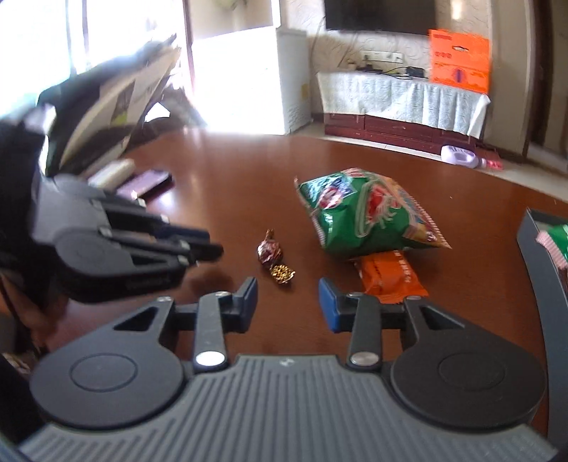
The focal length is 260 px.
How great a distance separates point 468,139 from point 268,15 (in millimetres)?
2058

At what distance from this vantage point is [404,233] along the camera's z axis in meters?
0.202

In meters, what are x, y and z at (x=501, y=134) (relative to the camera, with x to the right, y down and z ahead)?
(1.707, -0.662, 1.507)

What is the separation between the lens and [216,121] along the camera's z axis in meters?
2.198

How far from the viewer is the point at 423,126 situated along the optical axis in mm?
1565

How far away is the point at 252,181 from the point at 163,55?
100.6 cm

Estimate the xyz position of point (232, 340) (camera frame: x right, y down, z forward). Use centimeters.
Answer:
(-4.0, 9.1, 17.7)

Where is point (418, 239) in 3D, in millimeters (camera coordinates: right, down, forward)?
(110, 18, 204)

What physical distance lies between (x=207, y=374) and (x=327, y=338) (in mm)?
139

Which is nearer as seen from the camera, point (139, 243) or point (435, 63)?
point (139, 243)

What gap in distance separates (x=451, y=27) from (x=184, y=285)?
2.309 metres

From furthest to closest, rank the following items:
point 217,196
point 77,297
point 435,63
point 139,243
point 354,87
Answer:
point 354,87, point 435,63, point 217,196, point 139,243, point 77,297

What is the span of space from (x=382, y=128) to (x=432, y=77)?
1.779ft

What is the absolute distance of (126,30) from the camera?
4.526 ft

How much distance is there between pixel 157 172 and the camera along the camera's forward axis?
1.393 ft

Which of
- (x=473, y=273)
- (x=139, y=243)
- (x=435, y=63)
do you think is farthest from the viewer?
(x=435, y=63)

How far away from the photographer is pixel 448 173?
36.9 centimetres

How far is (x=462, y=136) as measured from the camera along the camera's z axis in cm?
143.5

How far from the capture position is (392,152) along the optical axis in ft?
1.431

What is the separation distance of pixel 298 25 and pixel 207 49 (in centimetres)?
85.6

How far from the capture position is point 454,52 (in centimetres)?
114.6

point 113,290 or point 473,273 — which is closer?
point 113,290

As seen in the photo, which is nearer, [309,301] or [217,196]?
[309,301]
